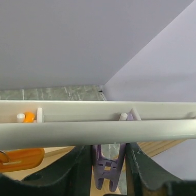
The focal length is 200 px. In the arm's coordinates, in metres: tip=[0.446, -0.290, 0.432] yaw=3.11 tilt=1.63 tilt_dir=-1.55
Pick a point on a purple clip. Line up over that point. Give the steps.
Purple clip: at (107, 168)
Where the gripper would land: (110, 139)
Error right in the image ~ 0.005 m
Error up in the image ~ -0.020 m
Image right, in the arm's axes = (cos(yaw), sin(yaw)) = (cos(3.11), sin(3.11)) = (-1.000, 0.032)
Image up, in the arm's axes = (-sin(yaw), cos(yaw)) = (-0.032, -1.000)
Move = error right * image right + error up * image up = 0.005 * (-1.000, 0.032) + (-0.020) * (-0.032, -1.000) = (-0.004, 0.020) m
Target = tip + move = (0.446, -0.290) + (-0.004, 0.020) = (0.442, -0.270) m
Length of the move = sqrt((-0.004)**2 + 0.020**2) = 0.02040 m
Lined up to begin with (within 0.02 m)? 0.02040 >= 0.02, so no
